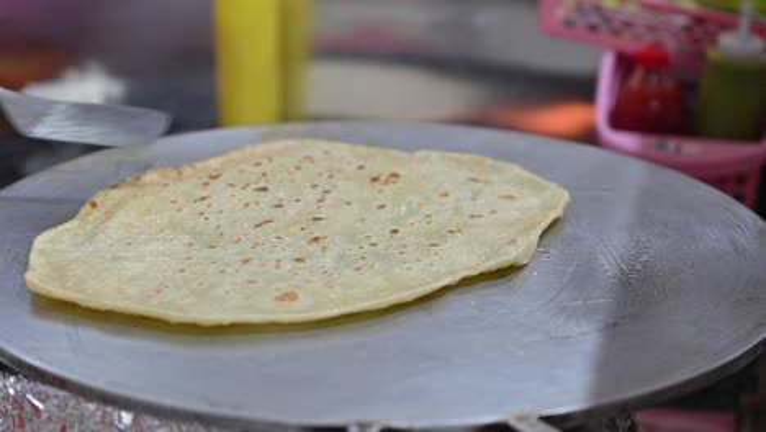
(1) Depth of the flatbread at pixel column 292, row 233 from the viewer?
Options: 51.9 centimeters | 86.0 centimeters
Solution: 86.0 centimeters
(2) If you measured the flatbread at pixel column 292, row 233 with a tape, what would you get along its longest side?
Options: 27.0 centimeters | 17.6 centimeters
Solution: 27.0 centimeters
